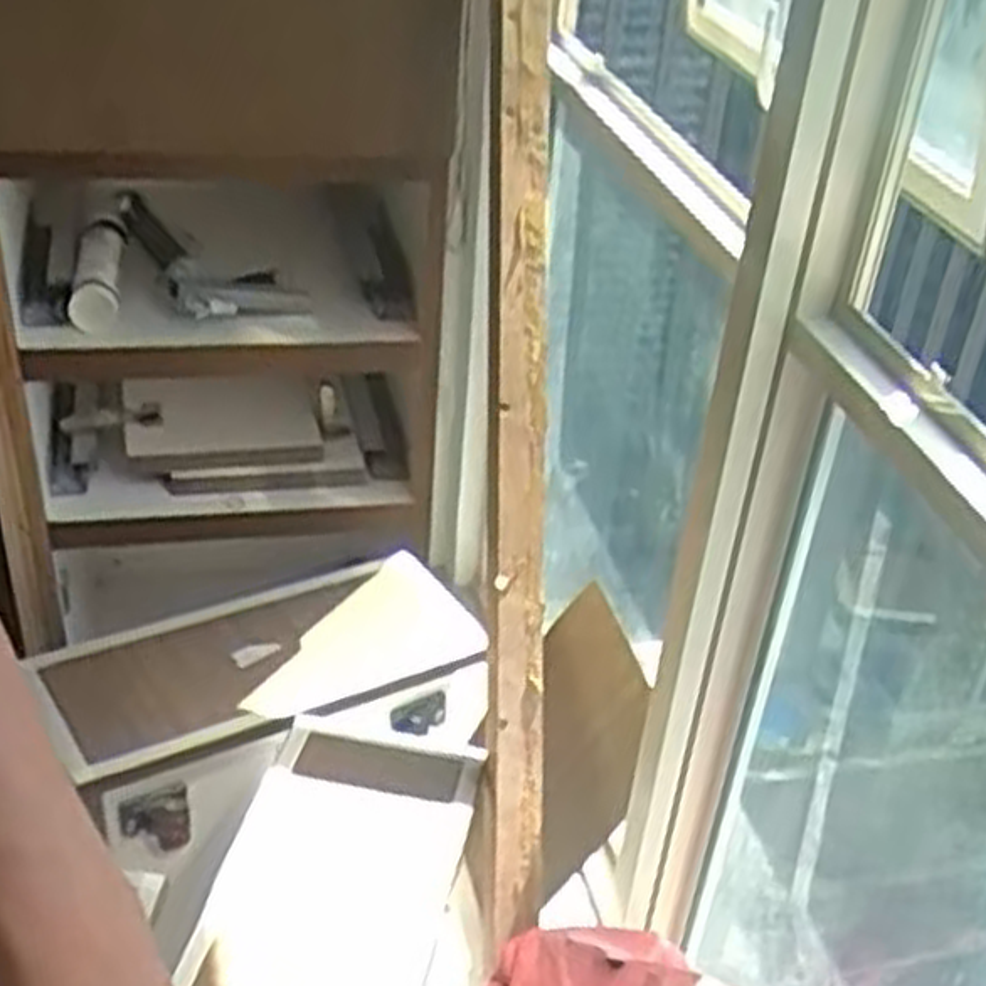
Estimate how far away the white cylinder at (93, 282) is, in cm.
139.3
